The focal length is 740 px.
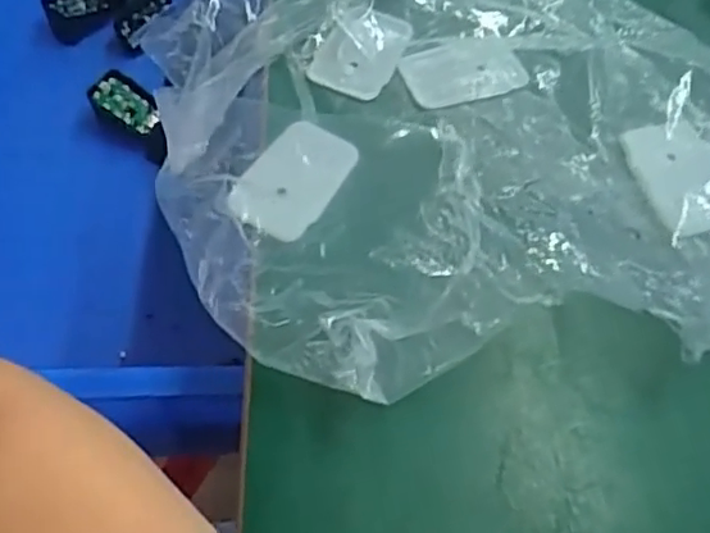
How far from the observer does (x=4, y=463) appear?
24.1 centimetres

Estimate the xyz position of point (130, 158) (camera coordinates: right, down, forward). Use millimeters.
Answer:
(-206, -99, 681)

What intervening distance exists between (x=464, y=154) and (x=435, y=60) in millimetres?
134

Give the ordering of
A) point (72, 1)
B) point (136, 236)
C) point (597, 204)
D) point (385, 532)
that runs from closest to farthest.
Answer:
point (385, 532) < point (597, 204) < point (136, 236) < point (72, 1)

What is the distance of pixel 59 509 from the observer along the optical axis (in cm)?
24.2

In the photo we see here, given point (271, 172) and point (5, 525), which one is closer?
point (5, 525)

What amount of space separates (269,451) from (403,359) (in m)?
0.069

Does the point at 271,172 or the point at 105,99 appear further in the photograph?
the point at 105,99

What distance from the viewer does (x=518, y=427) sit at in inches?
12.51

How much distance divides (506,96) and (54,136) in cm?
47.5

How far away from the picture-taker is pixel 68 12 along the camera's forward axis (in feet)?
2.404

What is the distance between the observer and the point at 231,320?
0.332 m

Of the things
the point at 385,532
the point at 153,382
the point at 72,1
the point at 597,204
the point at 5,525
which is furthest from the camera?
the point at 72,1

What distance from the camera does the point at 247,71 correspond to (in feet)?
1.274

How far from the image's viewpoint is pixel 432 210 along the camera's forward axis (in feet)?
0.939

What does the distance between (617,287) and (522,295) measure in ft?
0.160

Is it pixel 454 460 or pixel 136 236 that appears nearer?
pixel 454 460

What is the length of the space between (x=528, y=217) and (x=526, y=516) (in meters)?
0.135

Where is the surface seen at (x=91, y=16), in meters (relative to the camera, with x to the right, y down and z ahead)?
(-0.264, -0.251, 0.743)

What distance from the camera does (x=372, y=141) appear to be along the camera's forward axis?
15.54 inches

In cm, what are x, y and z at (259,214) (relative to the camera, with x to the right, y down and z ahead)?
(-4.6, -2.5, 35.6)

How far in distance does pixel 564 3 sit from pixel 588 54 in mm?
37

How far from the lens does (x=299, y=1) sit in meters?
0.397
